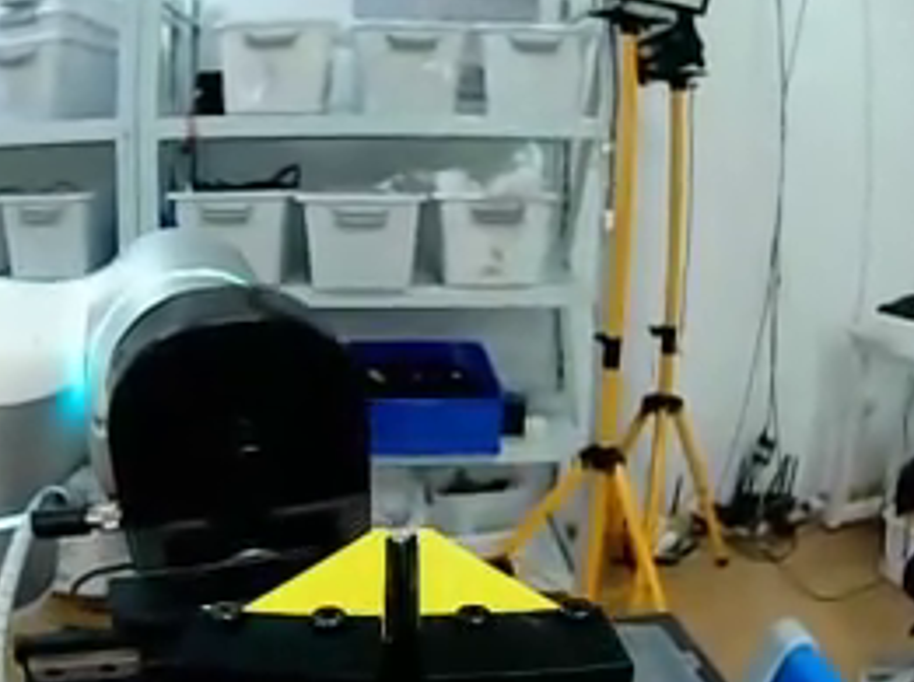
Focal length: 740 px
### Is the white box at column 358, row 232's width under 50 centimetres? True or false?
True.

### Tell me how far into the scene the white box at column 358, row 232 sits, measured from the camera. A rough figure will do.
170 centimetres.

